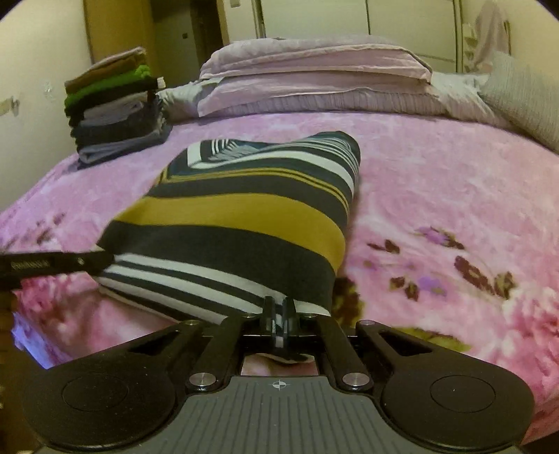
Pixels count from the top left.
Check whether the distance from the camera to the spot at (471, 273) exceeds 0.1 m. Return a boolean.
true

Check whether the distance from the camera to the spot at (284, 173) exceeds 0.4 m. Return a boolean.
false

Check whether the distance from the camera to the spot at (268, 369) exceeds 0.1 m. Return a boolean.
true

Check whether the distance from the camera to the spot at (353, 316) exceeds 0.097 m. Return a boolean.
true

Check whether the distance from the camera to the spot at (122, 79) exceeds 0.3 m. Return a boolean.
true

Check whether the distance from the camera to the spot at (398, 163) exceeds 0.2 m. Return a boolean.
true

